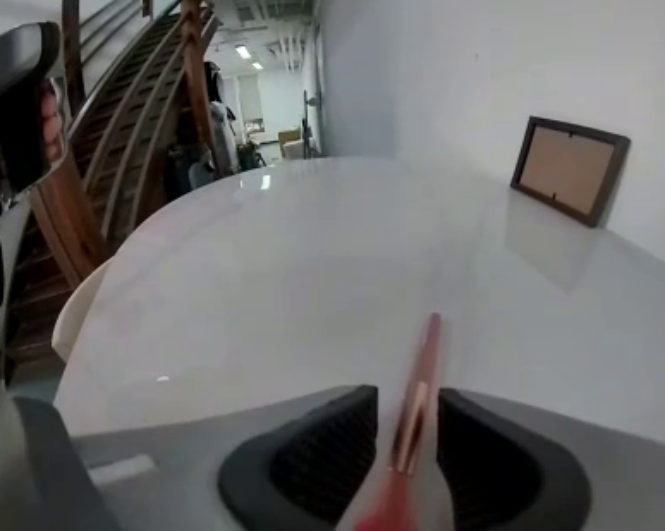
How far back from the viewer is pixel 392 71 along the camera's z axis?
0.777 meters

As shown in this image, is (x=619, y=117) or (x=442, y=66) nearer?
(x=619, y=117)

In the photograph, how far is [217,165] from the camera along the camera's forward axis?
8.897 feet

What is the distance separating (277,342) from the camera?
163 millimetres

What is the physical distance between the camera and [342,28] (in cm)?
139.1

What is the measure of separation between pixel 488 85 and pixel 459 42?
0.490 feet

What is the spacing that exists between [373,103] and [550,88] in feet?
3.177

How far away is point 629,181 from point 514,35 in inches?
11.96

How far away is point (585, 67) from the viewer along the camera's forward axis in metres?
0.169

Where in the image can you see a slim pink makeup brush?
(416, 404)

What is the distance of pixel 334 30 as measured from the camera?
66.05 inches

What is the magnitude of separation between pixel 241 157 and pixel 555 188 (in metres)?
4.238

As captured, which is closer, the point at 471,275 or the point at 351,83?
the point at 471,275

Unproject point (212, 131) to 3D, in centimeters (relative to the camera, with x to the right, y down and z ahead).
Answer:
(-134.5, -139.3, 262.5)

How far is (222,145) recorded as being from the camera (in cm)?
303.2

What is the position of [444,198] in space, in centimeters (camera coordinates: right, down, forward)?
(15.4, -9.6, 33.5)

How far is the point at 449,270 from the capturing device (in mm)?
194

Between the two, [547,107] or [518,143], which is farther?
[518,143]
